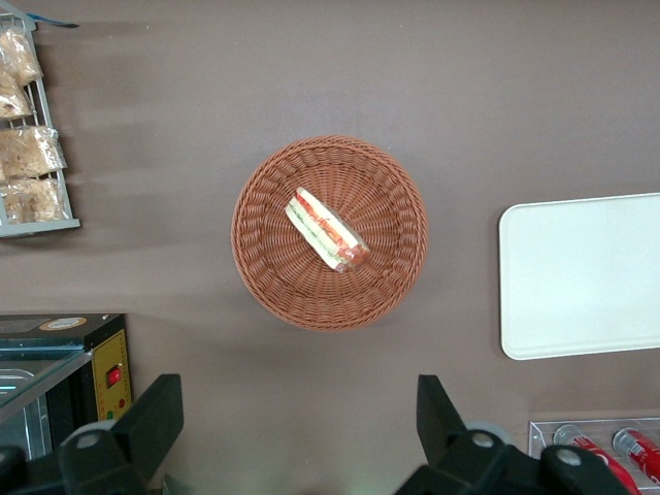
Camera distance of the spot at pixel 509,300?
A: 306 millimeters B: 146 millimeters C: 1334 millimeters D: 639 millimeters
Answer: D
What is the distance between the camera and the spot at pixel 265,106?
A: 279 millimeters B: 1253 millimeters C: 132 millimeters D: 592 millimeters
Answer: D
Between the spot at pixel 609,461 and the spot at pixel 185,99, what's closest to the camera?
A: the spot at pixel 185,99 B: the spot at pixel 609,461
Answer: A
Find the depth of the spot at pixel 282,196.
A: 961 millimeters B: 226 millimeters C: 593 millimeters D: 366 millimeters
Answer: C
